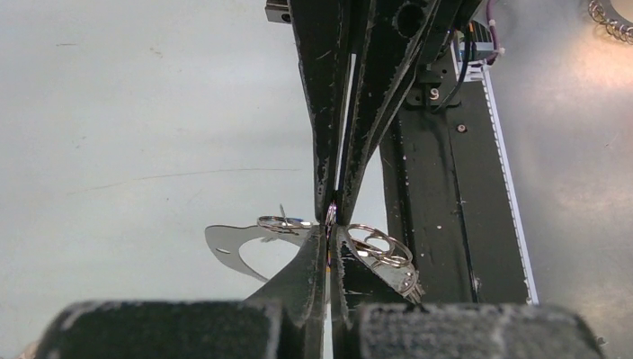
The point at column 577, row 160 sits forty-six centimetres from the camera.
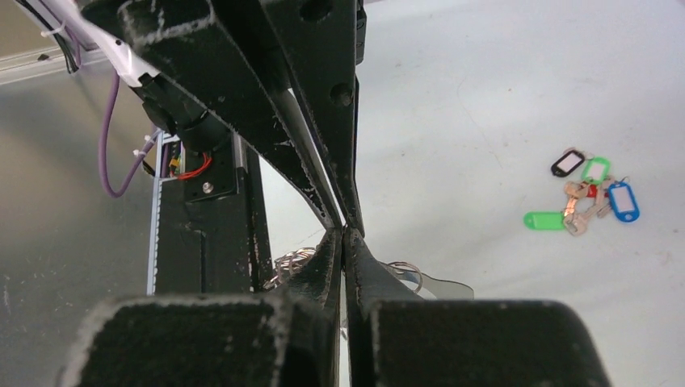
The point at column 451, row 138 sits forty-seven centimetres from the camera.
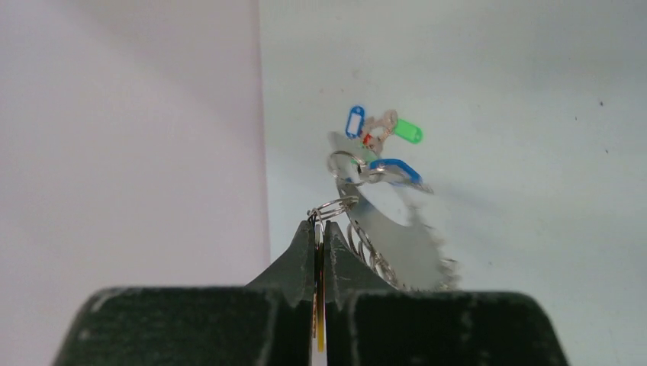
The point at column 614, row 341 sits thirty centimetres from the camera.
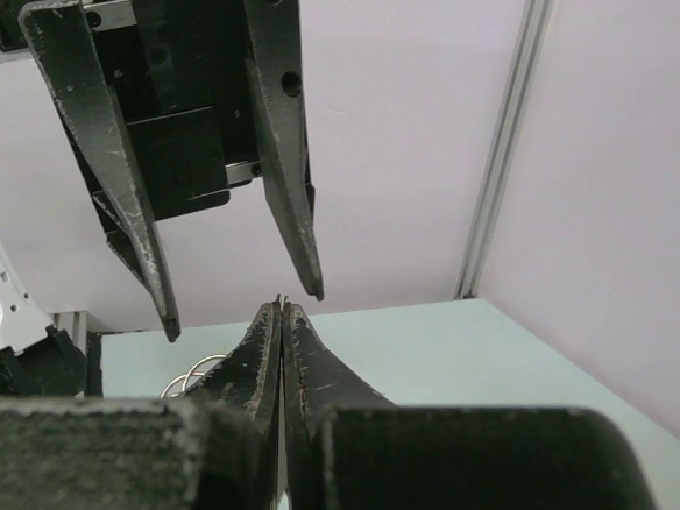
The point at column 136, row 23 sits eighteen centimetres from the camera.
